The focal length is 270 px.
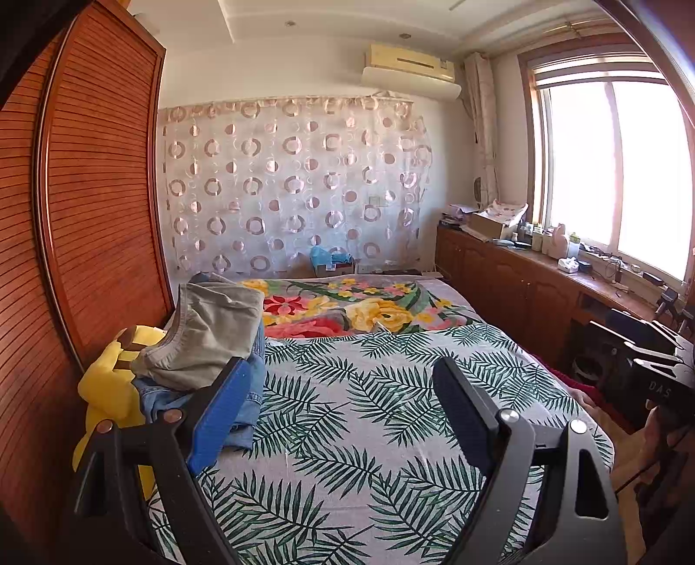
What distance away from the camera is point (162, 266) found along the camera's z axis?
42.47 inches

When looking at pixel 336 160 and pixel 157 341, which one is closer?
pixel 157 341

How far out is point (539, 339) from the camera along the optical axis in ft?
4.177

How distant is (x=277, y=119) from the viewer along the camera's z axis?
67.43 inches

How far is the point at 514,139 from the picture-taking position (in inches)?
62.02

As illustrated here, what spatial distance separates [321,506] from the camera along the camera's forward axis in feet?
0.730

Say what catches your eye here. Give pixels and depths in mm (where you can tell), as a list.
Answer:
- yellow plush toy (113, 383)
- leaf-print bedspread (369, 413): 359 mm
- wooden wardrobe (87, 217)

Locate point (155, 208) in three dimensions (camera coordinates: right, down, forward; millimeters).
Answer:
(-855, -385, 979)

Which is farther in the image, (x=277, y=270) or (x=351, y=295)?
(x=277, y=270)

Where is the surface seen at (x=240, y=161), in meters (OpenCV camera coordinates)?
(-0.764, -1.004, 1.780)

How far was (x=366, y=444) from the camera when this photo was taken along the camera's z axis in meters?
0.306

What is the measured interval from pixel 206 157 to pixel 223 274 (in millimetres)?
977

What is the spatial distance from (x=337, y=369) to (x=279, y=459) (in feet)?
0.655

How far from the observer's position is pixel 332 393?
15.52 inches

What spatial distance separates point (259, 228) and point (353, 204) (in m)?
0.775

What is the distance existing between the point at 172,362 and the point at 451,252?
7.272ft

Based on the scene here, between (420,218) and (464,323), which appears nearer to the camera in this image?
(464,323)

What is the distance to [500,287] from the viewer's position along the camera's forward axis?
1.599 meters
